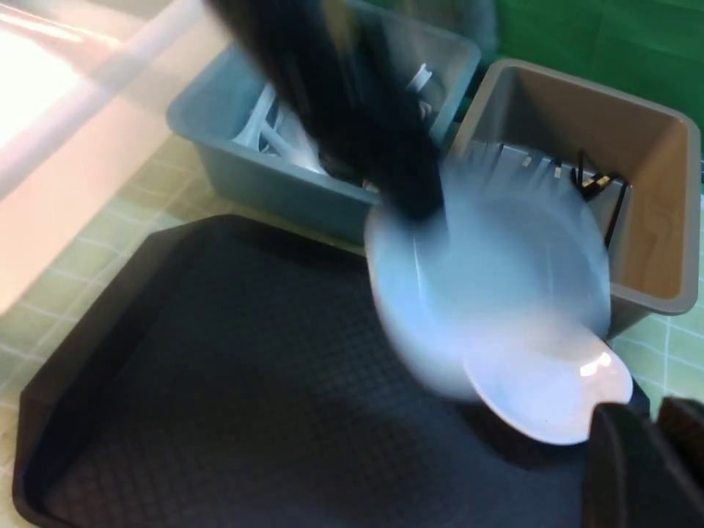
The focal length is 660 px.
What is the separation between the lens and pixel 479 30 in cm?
71.3

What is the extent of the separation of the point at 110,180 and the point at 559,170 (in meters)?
0.458

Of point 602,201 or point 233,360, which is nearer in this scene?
point 233,360

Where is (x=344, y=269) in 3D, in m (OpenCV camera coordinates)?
(-0.007, 0.005, 0.607)

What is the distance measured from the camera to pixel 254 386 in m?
0.515

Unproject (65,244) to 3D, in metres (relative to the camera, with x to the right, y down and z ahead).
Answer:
(-0.236, -0.016, 0.576)

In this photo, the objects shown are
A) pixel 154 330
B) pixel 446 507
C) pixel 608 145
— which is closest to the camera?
pixel 446 507

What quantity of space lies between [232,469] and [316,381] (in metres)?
0.091

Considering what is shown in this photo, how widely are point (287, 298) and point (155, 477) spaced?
0.181m

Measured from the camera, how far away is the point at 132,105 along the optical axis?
597 mm

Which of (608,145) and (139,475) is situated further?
(608,145)

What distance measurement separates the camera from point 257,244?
2.028 ft

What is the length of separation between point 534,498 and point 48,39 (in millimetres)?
772

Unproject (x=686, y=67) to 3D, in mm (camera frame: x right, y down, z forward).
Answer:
(336, -198, 652)

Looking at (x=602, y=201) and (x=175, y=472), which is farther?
(x=602, y=201)

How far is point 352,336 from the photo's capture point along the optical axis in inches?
21.76

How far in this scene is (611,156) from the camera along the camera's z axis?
2.300 ft

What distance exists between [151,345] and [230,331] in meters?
0.060

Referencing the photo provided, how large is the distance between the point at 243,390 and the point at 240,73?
31.9 cm

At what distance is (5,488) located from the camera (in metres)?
0.453

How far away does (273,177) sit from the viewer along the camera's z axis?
0.567 meters

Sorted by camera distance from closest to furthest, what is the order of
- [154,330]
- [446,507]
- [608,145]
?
[446,507], [154,330], [608,145]

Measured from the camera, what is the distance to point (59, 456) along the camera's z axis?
18.34 inches
